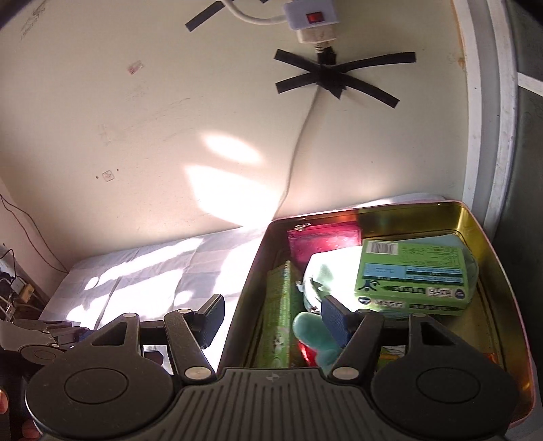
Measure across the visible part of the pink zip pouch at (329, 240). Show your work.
Physical size: about 9.9 cm
Edges: (290, 251), (361, 233)
Apparent size = sqrt((361 - 290)^2 + (251 - 233)^2) = 73 px
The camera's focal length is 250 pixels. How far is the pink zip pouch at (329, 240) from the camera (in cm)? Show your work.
Depth = focal length * physical size / apparent size = 250 * 9.9 / 73 = 33.9 cm
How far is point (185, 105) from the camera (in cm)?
37.3
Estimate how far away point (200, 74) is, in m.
0.336
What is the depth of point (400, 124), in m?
0.363
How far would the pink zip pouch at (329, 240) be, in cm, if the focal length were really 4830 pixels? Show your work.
Depth = focal length * physical size / apparent size = 4830 * 9.9 / 73 = 655.0 cm
